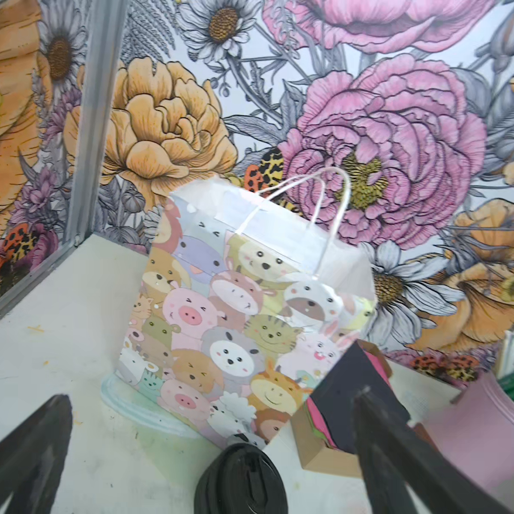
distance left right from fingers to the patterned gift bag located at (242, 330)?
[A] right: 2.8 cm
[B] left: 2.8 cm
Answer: A
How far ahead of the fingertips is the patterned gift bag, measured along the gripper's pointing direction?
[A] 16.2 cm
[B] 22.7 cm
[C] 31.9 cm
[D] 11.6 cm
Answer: A
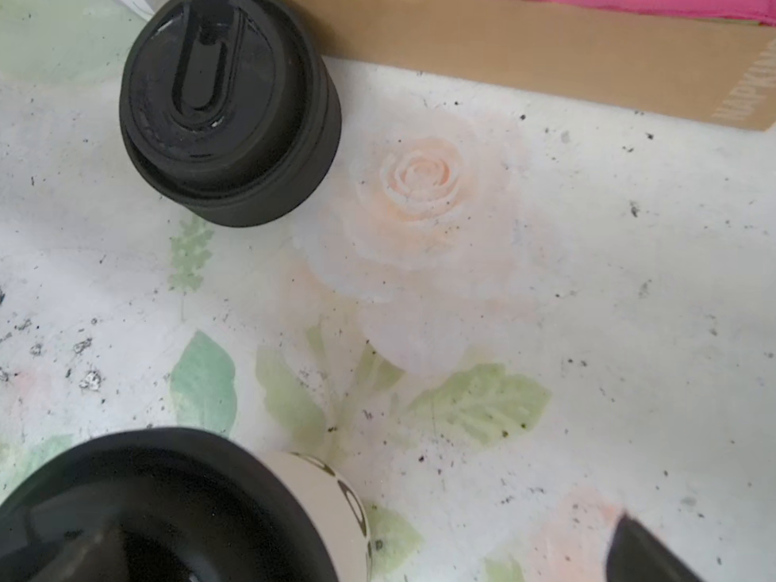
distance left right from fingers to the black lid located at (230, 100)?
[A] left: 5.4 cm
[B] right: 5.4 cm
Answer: A
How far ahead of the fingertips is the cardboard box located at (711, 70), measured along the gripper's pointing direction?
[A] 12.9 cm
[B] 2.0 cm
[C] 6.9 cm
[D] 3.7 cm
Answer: A
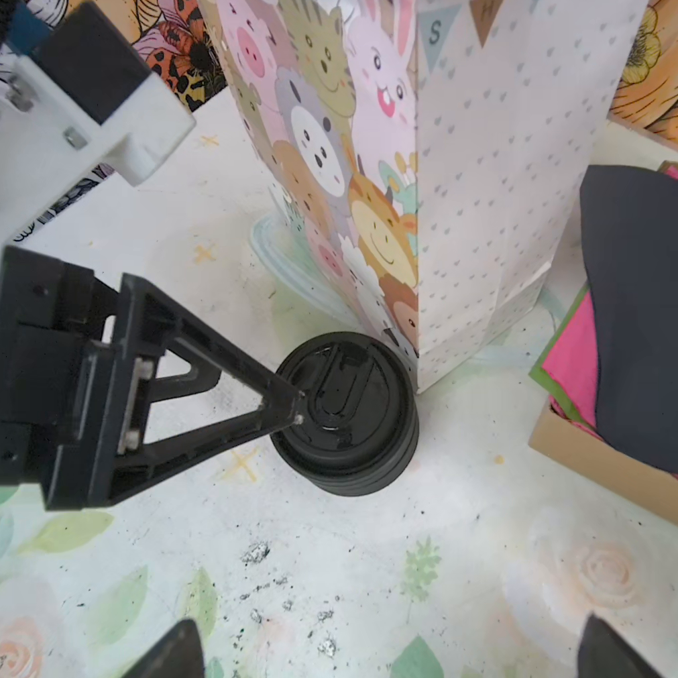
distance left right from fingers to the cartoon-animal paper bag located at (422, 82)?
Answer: right: 0.8 cm
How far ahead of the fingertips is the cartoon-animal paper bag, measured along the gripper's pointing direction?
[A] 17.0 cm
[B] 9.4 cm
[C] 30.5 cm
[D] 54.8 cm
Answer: B
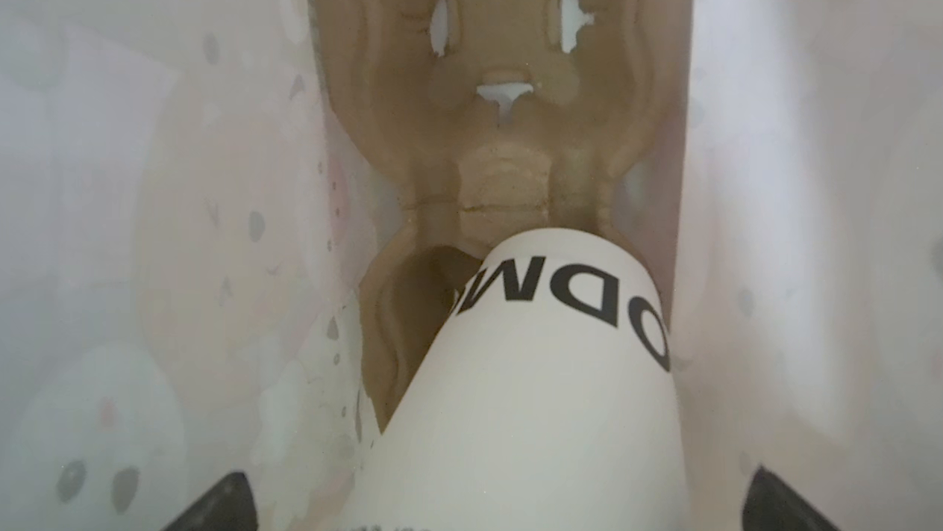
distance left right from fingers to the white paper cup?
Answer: right: 0.2 cm
